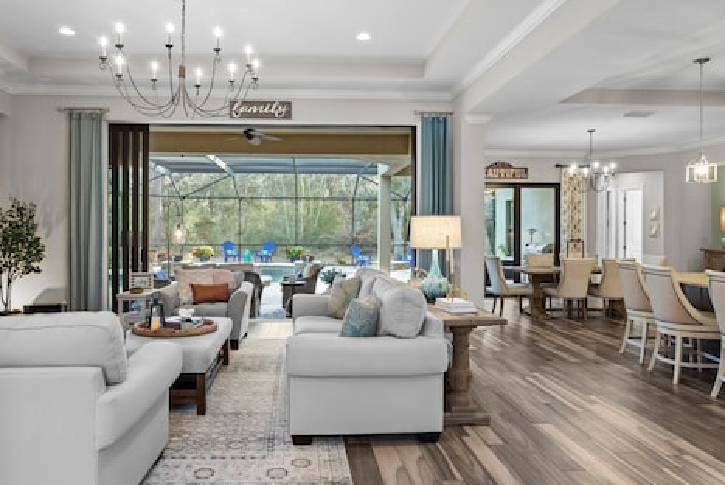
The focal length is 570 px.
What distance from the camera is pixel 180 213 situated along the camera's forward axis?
1255 centimetres

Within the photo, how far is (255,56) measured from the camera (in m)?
5.56

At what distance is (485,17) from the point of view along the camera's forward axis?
4290 millimetres

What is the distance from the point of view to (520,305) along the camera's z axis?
9.02 m

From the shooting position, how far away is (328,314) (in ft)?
17.0

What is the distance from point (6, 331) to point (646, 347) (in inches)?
246

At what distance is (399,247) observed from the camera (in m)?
13.7

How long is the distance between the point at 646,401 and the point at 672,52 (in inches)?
113

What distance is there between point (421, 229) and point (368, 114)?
217 centimetres

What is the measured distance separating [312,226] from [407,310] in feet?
31.4

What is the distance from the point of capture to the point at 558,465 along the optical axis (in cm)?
322

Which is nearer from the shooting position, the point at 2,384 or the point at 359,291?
the point at 2,384

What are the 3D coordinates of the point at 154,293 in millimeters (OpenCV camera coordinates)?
(-2075, 502, 5596)

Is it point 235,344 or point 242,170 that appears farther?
point 242,170

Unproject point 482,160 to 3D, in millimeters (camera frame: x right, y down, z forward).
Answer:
(1320, -910, 6472)

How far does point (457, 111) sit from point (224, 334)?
3.69 meters

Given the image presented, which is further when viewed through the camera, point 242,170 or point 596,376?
point 242,170

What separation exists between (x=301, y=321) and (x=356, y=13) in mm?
2554

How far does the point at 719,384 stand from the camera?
4611 millimetres

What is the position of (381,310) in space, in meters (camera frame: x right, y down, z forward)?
(0.11, 0.42, 3.62)

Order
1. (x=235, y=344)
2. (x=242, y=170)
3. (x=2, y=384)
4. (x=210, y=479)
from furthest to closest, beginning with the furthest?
(x=242, y=170)
(x=235, y=344)
(x=210, y=479)
(x=2, y=384)

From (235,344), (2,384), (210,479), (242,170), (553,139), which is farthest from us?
(242,170)

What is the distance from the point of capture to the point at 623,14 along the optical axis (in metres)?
3.44
